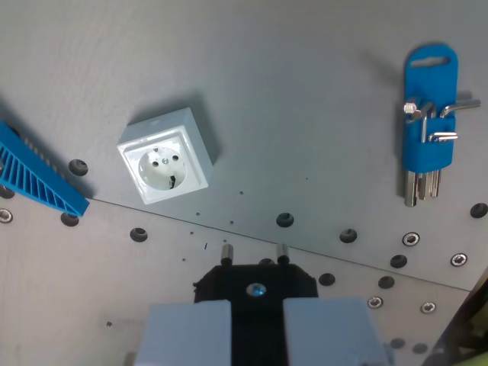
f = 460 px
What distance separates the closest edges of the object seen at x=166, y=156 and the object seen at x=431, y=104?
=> 17 cm
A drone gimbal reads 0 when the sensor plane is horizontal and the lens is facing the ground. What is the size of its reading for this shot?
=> 27 degrees
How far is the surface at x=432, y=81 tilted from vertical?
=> 82 degrees
